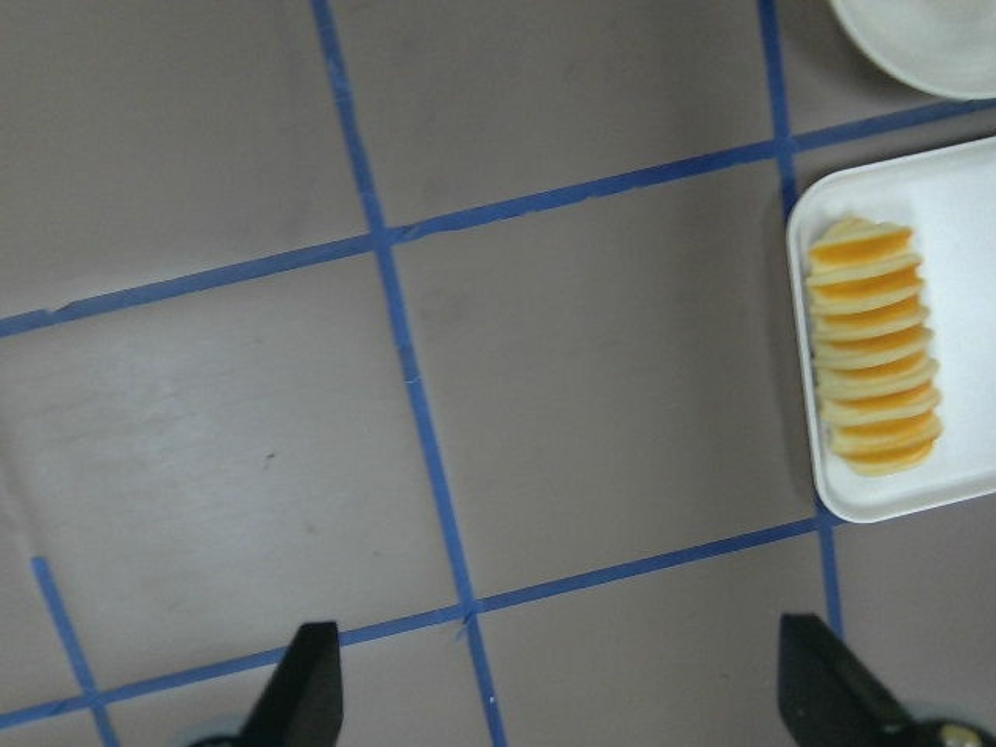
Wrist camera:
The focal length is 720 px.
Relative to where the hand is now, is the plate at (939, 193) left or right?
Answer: right
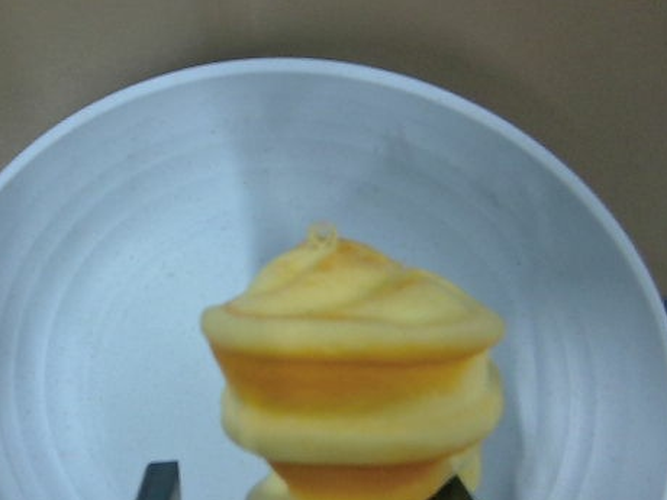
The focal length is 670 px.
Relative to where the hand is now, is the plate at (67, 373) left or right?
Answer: left
